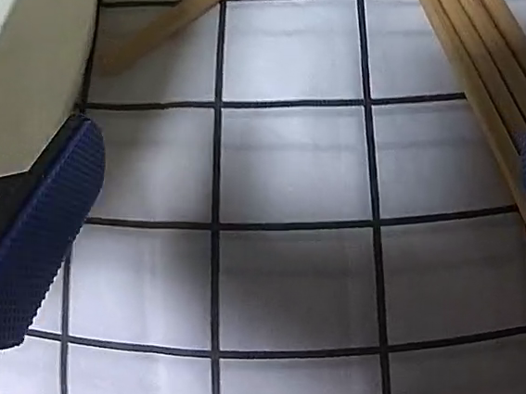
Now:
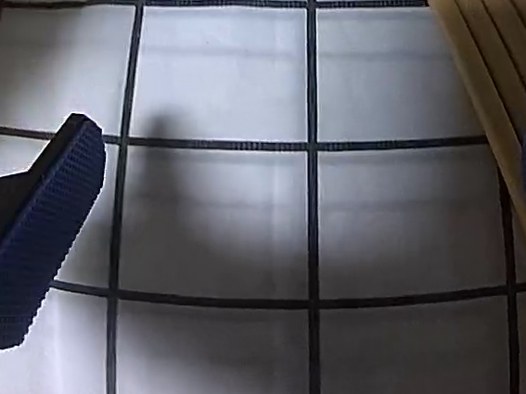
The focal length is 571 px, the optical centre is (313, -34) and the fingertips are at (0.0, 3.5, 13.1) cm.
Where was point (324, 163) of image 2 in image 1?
[386, 236]
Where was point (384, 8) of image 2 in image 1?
[429, 102]
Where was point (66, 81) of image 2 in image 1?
[154, 177]
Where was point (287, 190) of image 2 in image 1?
[357, 259]
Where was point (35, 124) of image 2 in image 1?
[130, 215]
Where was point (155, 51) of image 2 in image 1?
[234, 148]
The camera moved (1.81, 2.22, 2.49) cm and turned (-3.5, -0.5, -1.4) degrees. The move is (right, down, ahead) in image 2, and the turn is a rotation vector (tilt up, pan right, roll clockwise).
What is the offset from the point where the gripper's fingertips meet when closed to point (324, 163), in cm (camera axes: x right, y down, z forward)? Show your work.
In image 1: (386, 236)
Lens distortion: too large to triangulate
Depth ≈ 13.3 cm
Right of the camera ≈ 0.3 cm
Down from the camera ≈ 4.8 cm
From the fingertips = (right, down, depth) - fingertips = (0.3, 4.8, 13.3) - (0.0, 3.5, 13.1) = (0.3, 1.3, 0.2) cm
Between the fingers? maybe
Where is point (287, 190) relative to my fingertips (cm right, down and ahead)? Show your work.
In image 1: (357, 259)
Lens distortion: large, but it has little effect on this depth
With the camera's turn undone = (357, 259) rotated by (3.5, 0.5, 1.4) degrees = (354, 217)
Shift in x = 354 - 287 = 67 px
Pixels from centre = 354 - 313 = 41 px
Depth = (focal length × move right - pixels from centre × move ahead) / shift = (571 × 1.81 - 41 × 2.49) / 67 = (1033.51 - 102.09) / 67 = 931.42 / 67 = 13.9 cm
Right of the camera ≈ -0.7 cm
Down from the camera ≈ 5.8 cm
From the fingertips = (right, down, depth) - fingertips = (-0.7, 5.8, 13.9) - (0.0, 3.5, 13.1) = (-0.7, 2.3, 0.8) cm
Between the fingers? no
